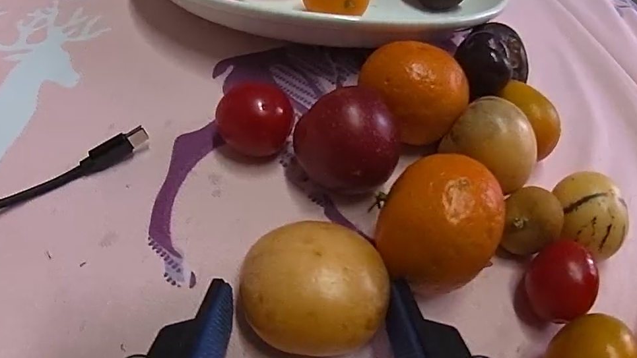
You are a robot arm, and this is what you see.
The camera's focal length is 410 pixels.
1. Is the pale yellow fruit at (314,281) skinnier than 8 centimeters? Return JSON.
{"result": true}
2. Up or down in the image: which way must the pale yellow fruit at (314,281) move to reach the small red tomato at (255,115)? Return JSON.
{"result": "up"}
